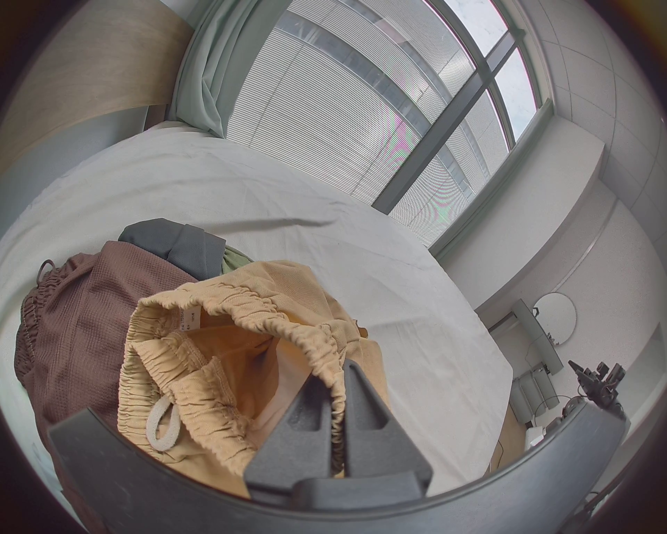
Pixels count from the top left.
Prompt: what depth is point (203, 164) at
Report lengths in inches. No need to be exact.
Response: 17 in

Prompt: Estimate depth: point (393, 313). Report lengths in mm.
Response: 432 mm

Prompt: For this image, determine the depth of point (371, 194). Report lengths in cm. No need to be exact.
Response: 138 cm

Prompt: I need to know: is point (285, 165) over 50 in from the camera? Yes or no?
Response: No

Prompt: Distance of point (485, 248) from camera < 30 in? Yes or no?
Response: No

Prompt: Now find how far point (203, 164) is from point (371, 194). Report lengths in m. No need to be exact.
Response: 1.23 m

